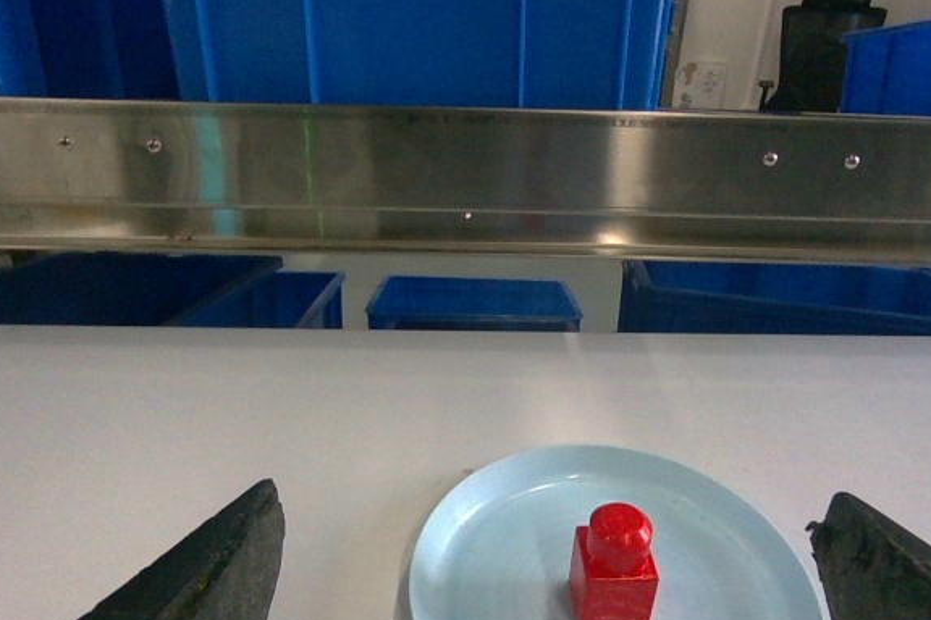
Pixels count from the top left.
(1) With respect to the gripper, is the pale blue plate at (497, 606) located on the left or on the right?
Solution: Left.
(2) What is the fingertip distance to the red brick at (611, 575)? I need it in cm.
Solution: 19.4 cm.
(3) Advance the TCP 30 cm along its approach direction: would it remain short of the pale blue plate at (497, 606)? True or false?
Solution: False.
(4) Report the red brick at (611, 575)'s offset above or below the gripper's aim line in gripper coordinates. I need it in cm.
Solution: Down 14.9 cm.
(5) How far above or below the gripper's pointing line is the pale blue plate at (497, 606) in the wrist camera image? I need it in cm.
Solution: Down 18.3 cm.
